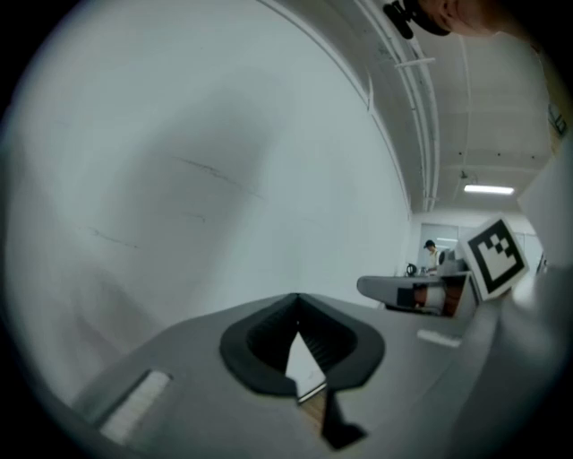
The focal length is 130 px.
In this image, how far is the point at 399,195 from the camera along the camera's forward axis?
1.44 meters

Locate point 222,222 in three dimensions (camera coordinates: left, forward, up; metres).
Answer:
(0.136, 0.252, 0.012)

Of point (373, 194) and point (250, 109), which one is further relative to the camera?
point (373, 194)

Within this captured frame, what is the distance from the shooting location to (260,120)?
0.888 ft

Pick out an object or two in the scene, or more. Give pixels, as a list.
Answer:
- person (433,255)

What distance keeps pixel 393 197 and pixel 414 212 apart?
9.393ft

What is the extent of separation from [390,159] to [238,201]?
4.920 feet

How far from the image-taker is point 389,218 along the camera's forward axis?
1095mm

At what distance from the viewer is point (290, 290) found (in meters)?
0.39

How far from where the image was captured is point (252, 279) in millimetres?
306

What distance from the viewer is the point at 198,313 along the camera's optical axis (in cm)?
22.8

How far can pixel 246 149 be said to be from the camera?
26.3 centimetres

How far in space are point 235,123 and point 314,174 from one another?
26.2cm

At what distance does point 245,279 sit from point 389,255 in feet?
4.85

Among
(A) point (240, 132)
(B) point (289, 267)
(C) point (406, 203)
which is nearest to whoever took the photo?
(A) point (240, 132)

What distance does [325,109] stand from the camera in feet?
1.36

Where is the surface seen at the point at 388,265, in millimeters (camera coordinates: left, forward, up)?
(-1075, 1280, -412)

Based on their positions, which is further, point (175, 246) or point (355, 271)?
point (355, 271)
